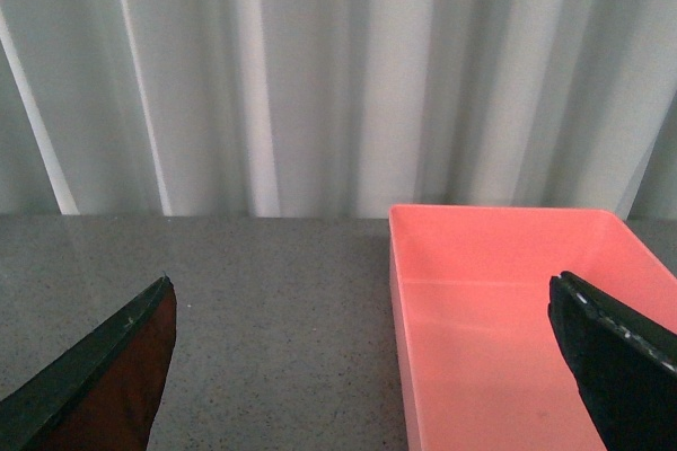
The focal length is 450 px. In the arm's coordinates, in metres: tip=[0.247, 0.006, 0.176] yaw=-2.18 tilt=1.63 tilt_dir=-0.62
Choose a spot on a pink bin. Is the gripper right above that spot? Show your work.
Pink bin: at (488, 382)
Where the gripper would land: below the image
Offset right in the image ≈ 0.148 m
Offset up in the image ≈ 0.211 m
Image right, in the arm's axes = (cos(yaw), sin(yaw)) = (cos(-2.18), sin(-2.18)) = (-0.572, -0.820)
Image up, in the arm's axes = (-sin(yaw), cos(yaw)) = (0.820, -0.572)
Move = offset right × image right + offset up × image up = 0.148 × (-0.572, -0.820) + 0.211 × (0.820, -0.572) = (0.088, -0.242) m
Goal = tip + move = (0.247, 0.006) + (0.088, -0.242) = (0.335, -0.236) m
Distance to move = √(0.088² + (-0.242)²) = 0.258 m
Lined up (within 0.02 m)? 0.258 ≥ 0.02, so no
